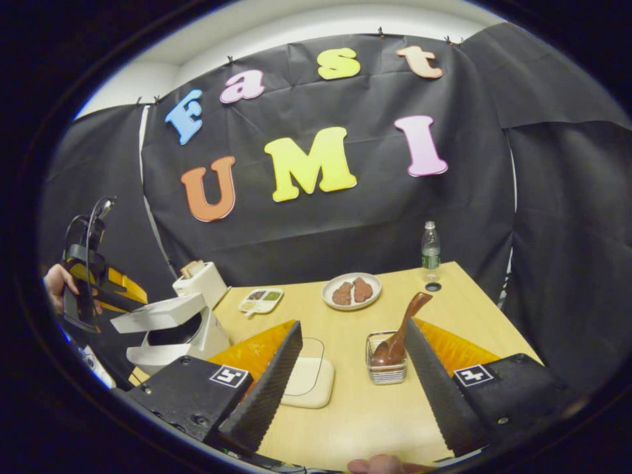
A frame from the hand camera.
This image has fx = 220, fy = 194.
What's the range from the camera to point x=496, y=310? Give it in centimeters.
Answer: 37 cm
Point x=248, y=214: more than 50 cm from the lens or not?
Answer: Yes
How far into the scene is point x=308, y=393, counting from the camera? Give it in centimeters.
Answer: 29 cm
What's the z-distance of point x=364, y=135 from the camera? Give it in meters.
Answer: 0.77 m
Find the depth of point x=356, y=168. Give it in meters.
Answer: 0.81 m
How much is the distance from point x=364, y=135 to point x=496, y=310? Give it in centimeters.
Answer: 85 cm
